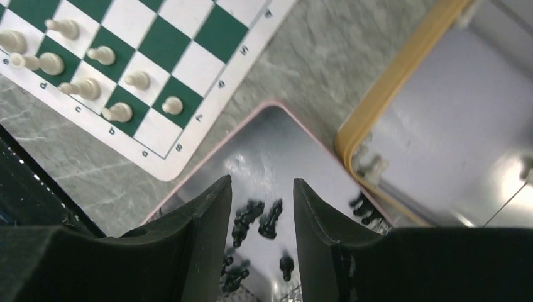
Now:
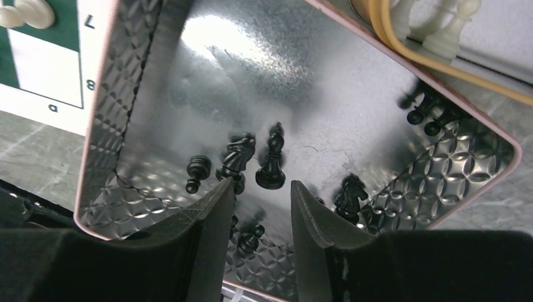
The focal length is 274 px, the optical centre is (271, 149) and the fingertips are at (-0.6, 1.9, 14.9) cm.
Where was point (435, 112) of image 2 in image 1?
[367, 213]
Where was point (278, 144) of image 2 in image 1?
[278, 211]
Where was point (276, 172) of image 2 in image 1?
[273, 228]
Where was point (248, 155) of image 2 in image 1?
[258, 213]
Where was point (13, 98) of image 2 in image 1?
[123, 141]
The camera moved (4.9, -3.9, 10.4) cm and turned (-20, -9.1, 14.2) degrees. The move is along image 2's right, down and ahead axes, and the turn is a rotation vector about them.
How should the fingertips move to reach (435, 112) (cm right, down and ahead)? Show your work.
In image 1: (367, 213)
Lens distortion: small
Corrected for the turn = (367, 213) rotated by (20, 9.1, -14.2) degrees = (420, 85)
Disparity in y = 85 - 112 = -27 px
Pixels from centre = 85 - 149 = -64 px
Depth = (focal length * move down - pixels from centre * move ahead) / disparity = (274 * (-3.9) - (-64) * 10.4) / (-27) = (-1068.6 - (-665.6)) / (-27) = -403 / (-27) = 14.9 cm
Right of the camera = (x - centre x) * depth / focal length = (435 - 271) * 14.9 / 274 = 8.9 cm
Down from the camera = (y - centre y) * depth / focal length = (112 - 149) * 14.9 / 274 = -2.0 cm
From the fingertips = (right, down, depth) - fingertips = (8.9, -2.0, 14.9) - (-0.6, 1.9, 14.9) = (9.5, -3.9, 0.0) cm
Between the fingers? no
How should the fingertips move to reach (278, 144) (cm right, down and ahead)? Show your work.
In image 1: (278, 211)
Lens distortion: small
Corrected for the turn = (278, 211) rotated by (20, 9.1, -14.2) degrees = (325, 106)
Disparity in x = 325 - 278 = 47 px
Pixels from centre = 325 - 271 = 54 px
Depth = (focal length * move right - pixels from centre * move ahead) / disparity = (274 * 4.9 - 54 * 10.4) / 47 = (1342.6 - 561.6) / 47 = 781 / 47 = 16.6 cm
Right of the camera = (x - centre x) * depth / focal length = (278 - 271) * 16.6 / 274 = 0.4 cm
Down from the camera = (y - centre y) * depth / focal length = (144 - 149) * 16.6 / 274 = -0.3 cm
From the fingertips = (right, down, depth) - fingertips = (0.4, -0.3, 16.6) - (-0.6, 1.9, 14.9) = (1.0, -2.2, 1.7) cm
Between the fingers? no
